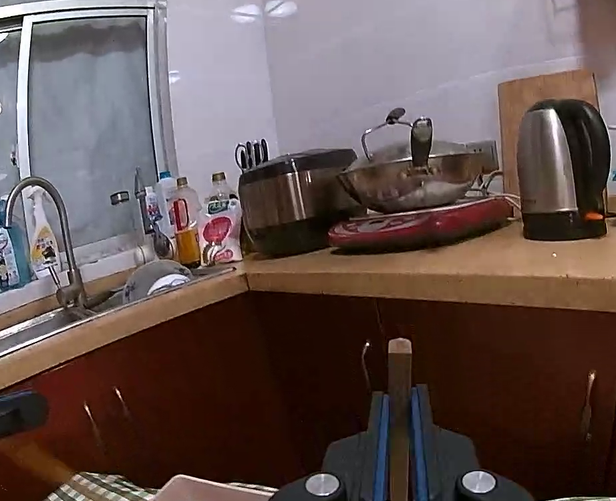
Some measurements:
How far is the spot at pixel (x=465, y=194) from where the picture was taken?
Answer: around 785 mm
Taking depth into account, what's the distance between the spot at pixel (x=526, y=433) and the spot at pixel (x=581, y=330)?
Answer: around 173 mm
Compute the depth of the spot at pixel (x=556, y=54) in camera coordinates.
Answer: around 770 mm
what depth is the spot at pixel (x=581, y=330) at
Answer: around 370 mm
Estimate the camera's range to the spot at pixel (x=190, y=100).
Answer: around 1403 mm
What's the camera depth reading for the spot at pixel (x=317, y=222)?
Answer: around 946 mm
